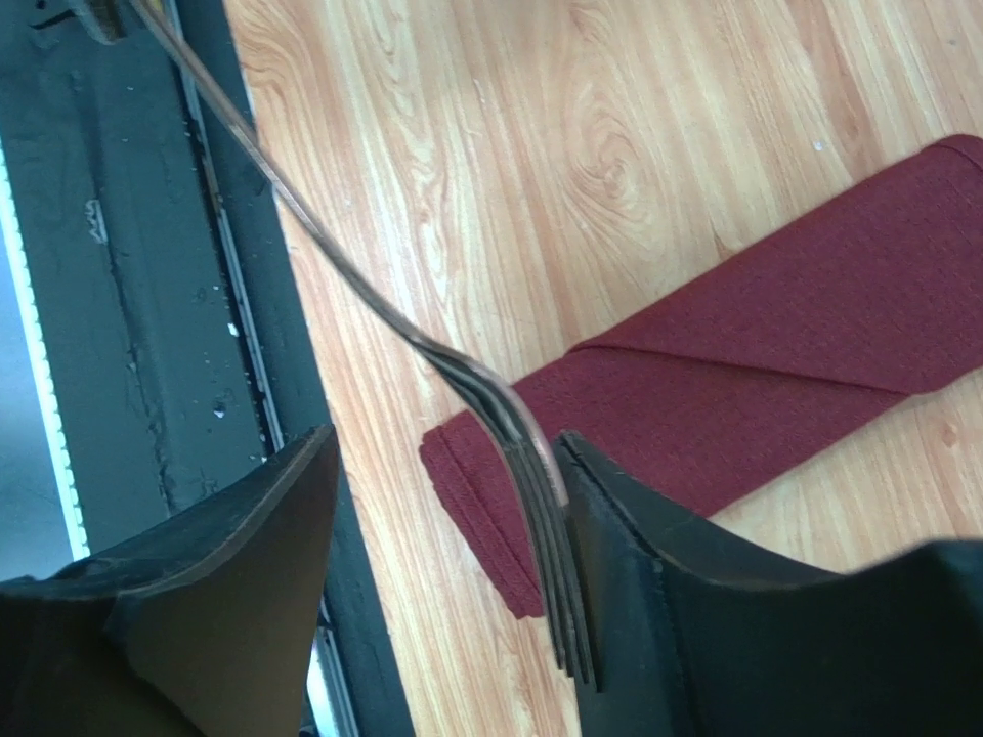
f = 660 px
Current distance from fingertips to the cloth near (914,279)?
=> Around 21.8 cm to the cloth near (914,279).
